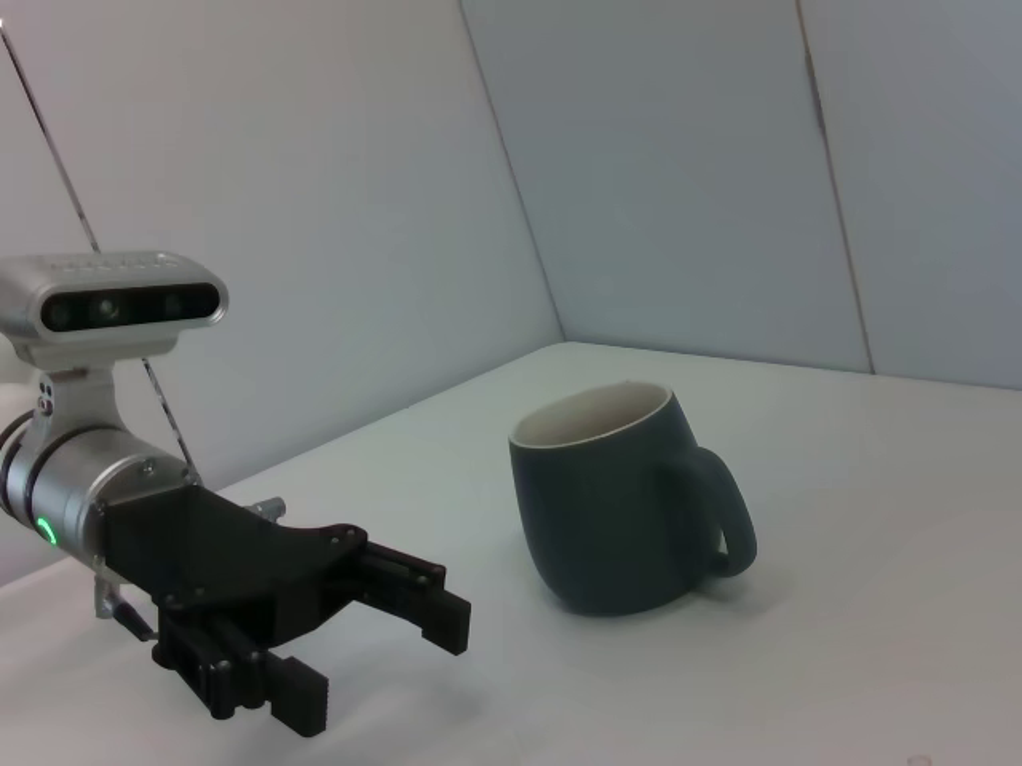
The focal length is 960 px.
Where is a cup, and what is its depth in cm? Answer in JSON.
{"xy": [629, 506], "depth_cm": 42.9}
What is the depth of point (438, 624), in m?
0.379
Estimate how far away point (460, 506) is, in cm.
63.3
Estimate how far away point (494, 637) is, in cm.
46.5
